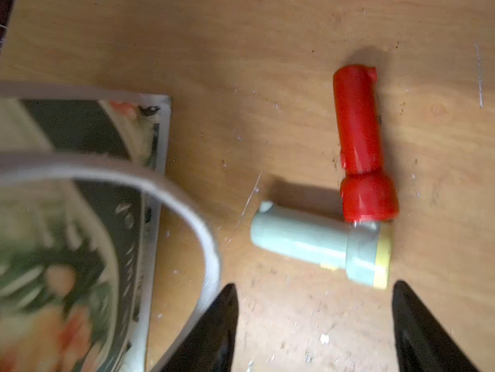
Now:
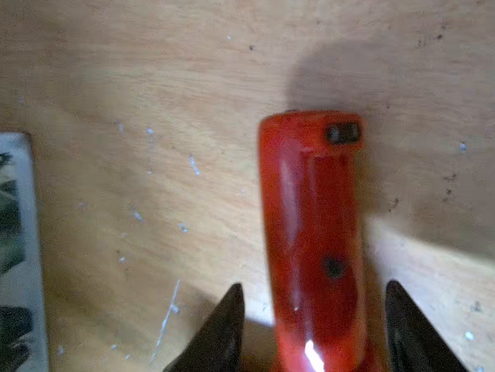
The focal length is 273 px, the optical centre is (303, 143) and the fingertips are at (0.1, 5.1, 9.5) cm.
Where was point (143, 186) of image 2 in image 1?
[245, 121]
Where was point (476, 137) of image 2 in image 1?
[412, 86]
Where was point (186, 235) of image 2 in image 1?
[268, 145]
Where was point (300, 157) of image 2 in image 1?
[354, 78]
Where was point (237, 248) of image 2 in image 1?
[298, 149]
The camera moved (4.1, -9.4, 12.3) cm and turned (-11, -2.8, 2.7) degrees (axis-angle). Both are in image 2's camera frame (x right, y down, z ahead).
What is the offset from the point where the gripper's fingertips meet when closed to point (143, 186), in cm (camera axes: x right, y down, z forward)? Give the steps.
In image 1: (245, 121)
Lens distortion: small
Corrected for the turn = (245, 121) rotated by (11, 2.8, -2.7) degrees = (255, 70)
Parallax in y = 70 - 186 = -116 px
Pixels from centre = 70 - 143 = -73 px
Depth = (focal length · move down - pixels from centre · move ahead) / parallax = (273 · (-9.4) - (-73) · 12.3) / (-116) = (-2566.2 - (-897.9)) / (-116) = -1668.3 / (-116) = 14.4 cm
Right of the camera ≈ -8.4 cm
Down from the camera ≈ 2.1 cm
From the fingertips = (right, down, depth) - fingertips = (-8.4, 2.1, 14.4) - (0.1, 5.1, 9.5) = (-8.5, -3.0, 4.9) cm
If I closed now, would that point be between the fingertips? no
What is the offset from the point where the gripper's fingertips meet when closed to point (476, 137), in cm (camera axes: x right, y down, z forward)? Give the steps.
In image 1: (412, 86)
Lens distortion: small, but non-square pixels can throw off triangulation
Estimated depth ≈ 10.2 cm
Right of the camera = (x - centre x) · depth / focal length = (476 - 303) · 10.2 / 273 = 6.5 cm
Down from the camera = (y - centre y) · depth / focal length = (137 - 143) · 10.2 / 273 = -0.2 cm
From the fingertips = (right, down, depth) - fingertips = (6.5, -0.2, 10.2) - (0.1, 5.1, 9.5) = (6.4, -5.3, 0.7) cm
If I closed now, would that point be between the fingertips? no
